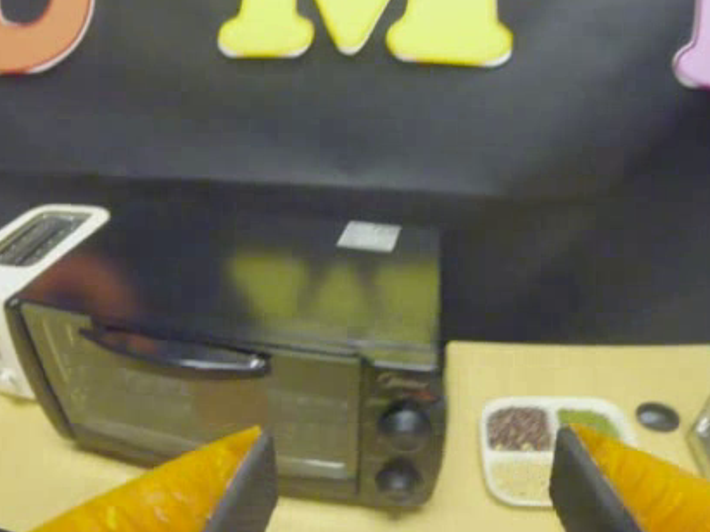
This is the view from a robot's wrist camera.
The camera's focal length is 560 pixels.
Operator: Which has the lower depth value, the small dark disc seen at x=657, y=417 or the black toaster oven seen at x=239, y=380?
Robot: The black toaster oven is closest.
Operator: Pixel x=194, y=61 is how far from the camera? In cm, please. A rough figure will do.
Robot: That's 64 cm.
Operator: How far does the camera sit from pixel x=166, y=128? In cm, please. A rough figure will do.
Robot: Pixel x=166, y=128 sits about 67 cm away.
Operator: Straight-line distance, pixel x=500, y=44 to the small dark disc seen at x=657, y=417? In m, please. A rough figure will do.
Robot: Close to 0.53 m.
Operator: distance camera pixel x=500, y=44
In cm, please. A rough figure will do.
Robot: Maybe 60 cm.
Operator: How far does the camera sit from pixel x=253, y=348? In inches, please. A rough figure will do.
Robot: 14 in.
